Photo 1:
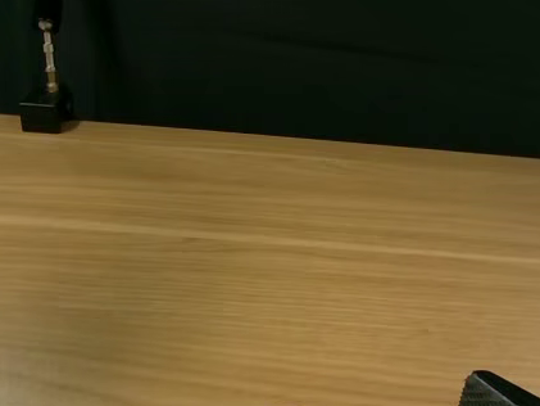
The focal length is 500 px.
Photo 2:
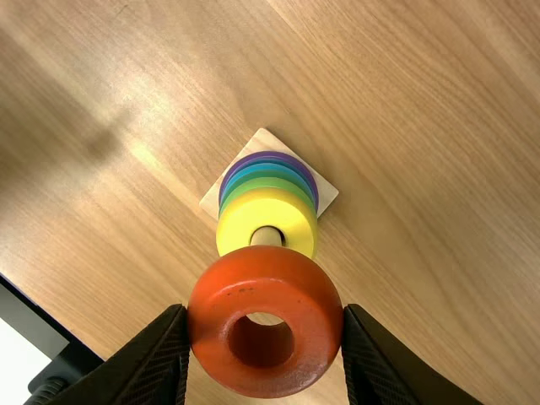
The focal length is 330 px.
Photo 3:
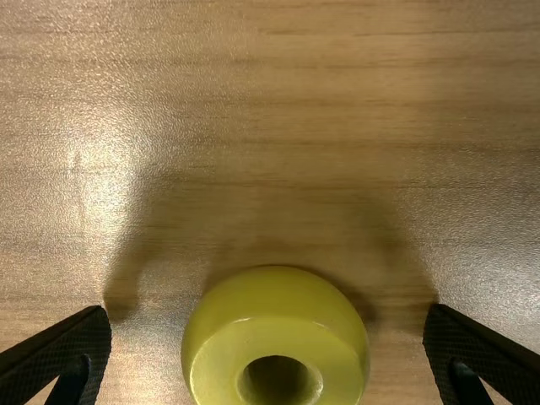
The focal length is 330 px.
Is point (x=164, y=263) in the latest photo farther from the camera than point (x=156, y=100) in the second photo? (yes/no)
no
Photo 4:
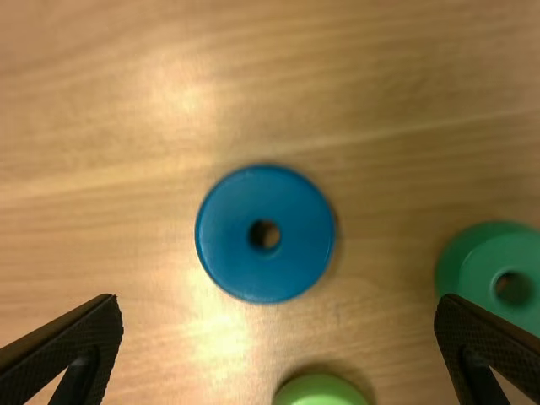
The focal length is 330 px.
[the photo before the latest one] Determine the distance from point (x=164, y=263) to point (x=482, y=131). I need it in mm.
87 millimetres
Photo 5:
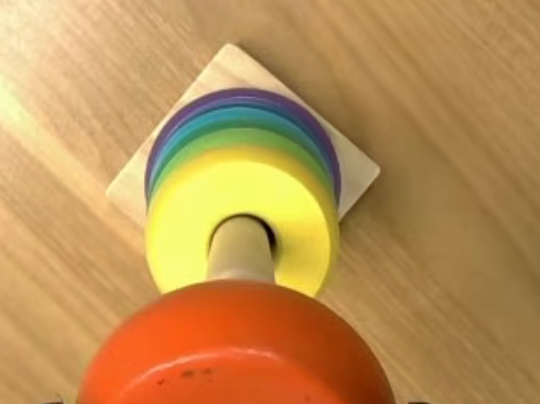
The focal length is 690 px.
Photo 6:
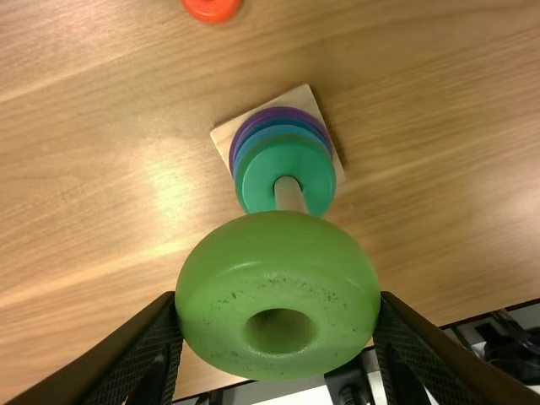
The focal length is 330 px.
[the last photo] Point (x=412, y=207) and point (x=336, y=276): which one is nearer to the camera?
point (x=336, y=276)
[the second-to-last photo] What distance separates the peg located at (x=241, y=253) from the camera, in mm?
143 millimetres
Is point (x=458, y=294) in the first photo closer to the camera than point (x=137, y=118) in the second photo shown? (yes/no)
no
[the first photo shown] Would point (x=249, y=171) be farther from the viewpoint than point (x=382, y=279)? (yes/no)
yes
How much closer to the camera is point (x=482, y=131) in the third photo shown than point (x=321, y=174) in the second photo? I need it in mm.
192 millimetres
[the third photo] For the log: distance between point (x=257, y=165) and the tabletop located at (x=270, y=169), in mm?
3 millimetres
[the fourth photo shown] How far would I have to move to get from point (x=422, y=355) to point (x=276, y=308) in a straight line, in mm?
78 millimetres
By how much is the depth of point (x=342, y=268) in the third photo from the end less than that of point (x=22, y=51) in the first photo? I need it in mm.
486 millimetres
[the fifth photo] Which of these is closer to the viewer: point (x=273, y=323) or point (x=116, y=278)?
point (x=273, y=323)
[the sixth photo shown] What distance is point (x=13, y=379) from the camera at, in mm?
350 millimetres
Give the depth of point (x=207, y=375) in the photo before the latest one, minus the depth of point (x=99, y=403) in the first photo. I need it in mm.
-180 millimetres
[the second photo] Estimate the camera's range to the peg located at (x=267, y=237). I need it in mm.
143 millimetres
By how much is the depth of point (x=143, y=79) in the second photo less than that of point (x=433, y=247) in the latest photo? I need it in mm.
47 millimetres
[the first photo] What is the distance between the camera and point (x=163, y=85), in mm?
696 millimetres
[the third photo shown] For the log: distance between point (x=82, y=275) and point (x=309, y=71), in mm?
83 millimetres
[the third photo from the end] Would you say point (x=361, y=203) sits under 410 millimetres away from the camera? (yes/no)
yes
